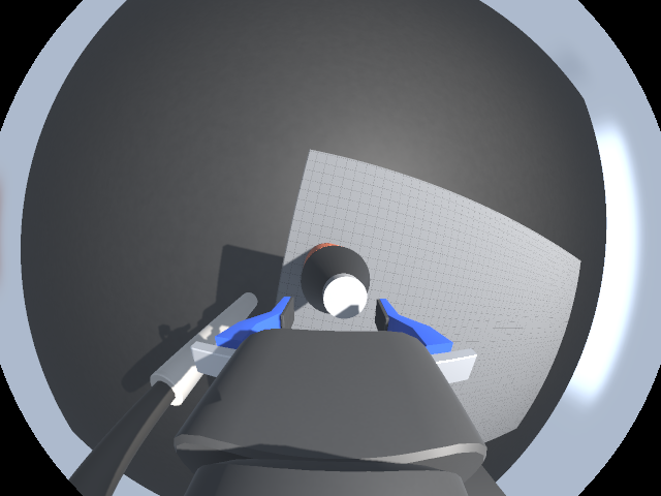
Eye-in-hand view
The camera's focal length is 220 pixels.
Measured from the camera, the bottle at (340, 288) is 144 mm away.
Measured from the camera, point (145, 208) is 966 mm away.
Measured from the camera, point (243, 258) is 1038 mm away.
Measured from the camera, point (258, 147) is 1017 mm away.
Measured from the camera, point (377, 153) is 1071 mm away.
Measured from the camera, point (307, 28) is 987 mm away.
